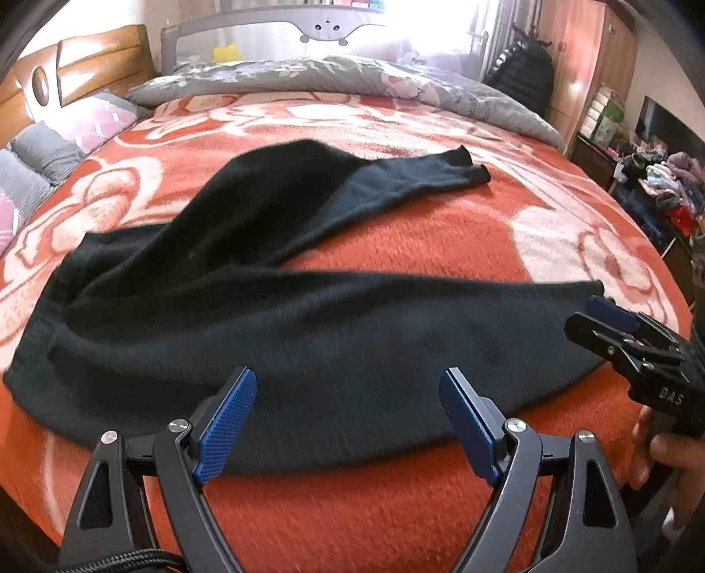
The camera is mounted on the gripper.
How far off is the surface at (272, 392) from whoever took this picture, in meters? It's roughly 0.164 meters from the lens.
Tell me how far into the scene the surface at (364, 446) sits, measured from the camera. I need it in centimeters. 14.7 centimeters, roughly.
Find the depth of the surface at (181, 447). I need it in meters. 0.062 meters, roughly.
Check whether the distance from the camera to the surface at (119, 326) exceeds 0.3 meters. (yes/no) No
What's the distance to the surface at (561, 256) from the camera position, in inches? I'd estimate 12.2 inches.
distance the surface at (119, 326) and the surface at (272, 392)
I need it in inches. roughly 6.1 inches
